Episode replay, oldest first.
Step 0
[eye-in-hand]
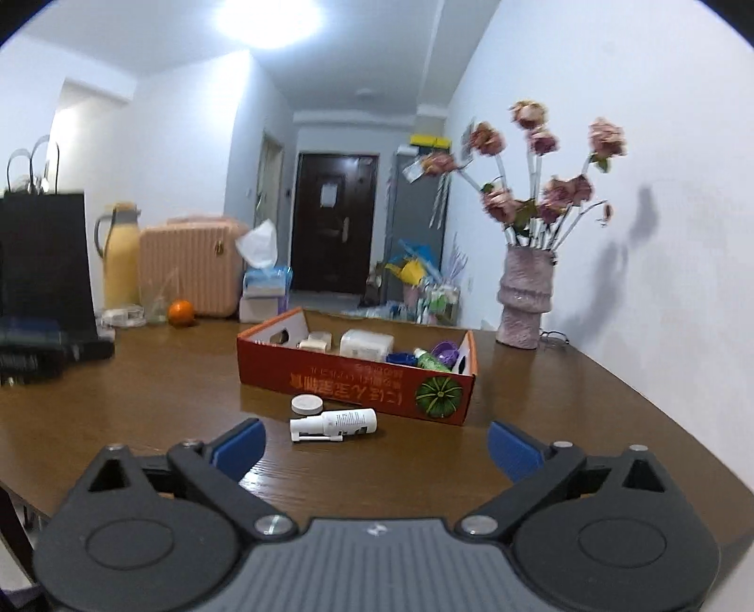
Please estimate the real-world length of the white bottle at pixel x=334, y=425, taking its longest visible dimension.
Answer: 98 millimeters
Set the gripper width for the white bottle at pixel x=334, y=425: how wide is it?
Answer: 35 millimeters
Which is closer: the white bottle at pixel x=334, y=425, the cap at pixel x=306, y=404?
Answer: The white bottle
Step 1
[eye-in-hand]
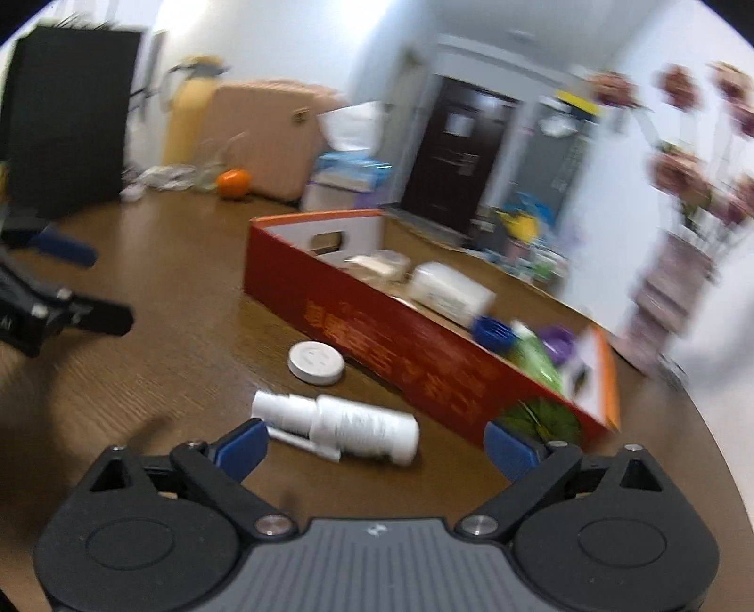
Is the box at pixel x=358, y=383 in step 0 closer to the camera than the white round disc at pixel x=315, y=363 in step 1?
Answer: No
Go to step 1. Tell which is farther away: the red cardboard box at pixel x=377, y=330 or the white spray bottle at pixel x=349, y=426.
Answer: The red cardboard box
